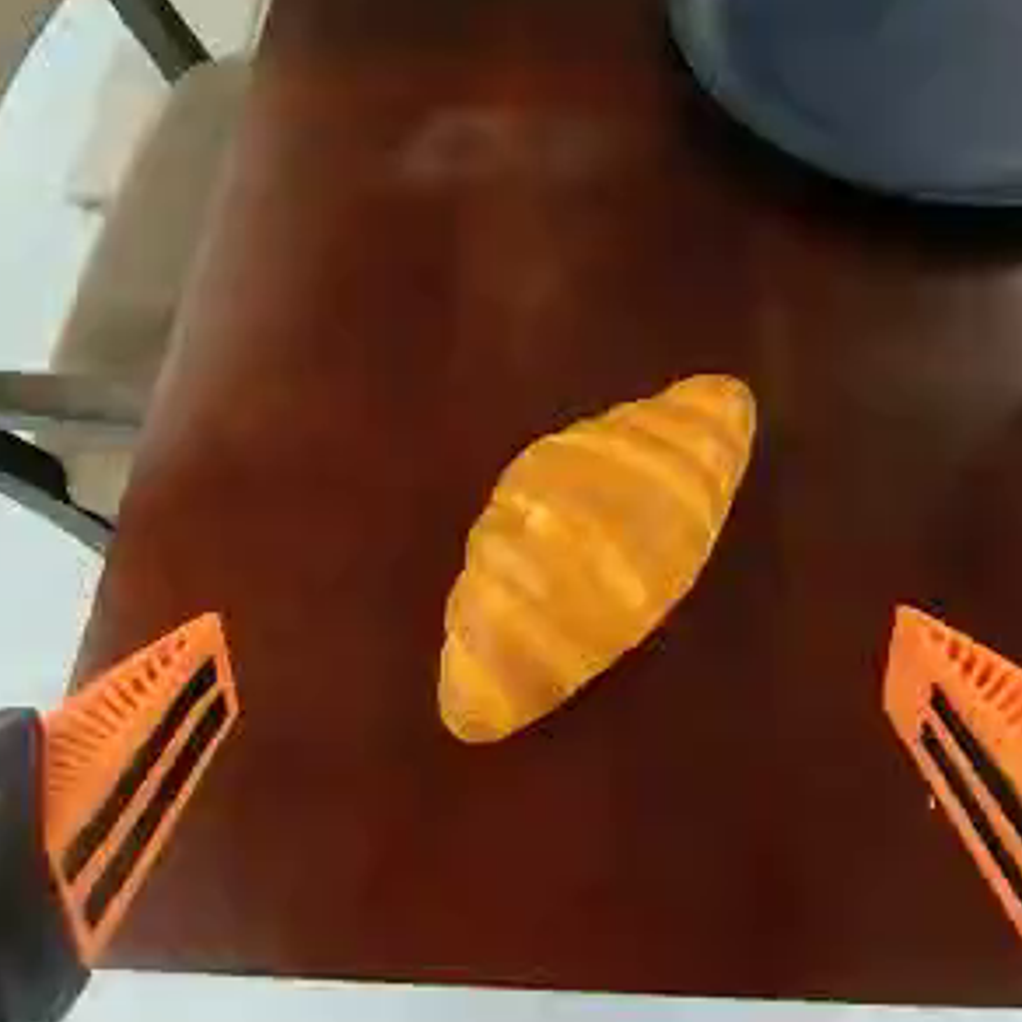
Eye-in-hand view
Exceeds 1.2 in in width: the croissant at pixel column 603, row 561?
Yes
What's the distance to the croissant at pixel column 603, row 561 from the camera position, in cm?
Roughly 23.9 cm.
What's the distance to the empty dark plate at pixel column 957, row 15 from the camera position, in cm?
Depth: 39.8 cm.
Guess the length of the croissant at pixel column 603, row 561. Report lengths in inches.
close to 5.3 in
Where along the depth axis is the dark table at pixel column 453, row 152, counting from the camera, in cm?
Around 37.1 cm.
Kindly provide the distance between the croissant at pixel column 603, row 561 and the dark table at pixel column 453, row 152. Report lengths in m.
Estimated: 0.221 m.
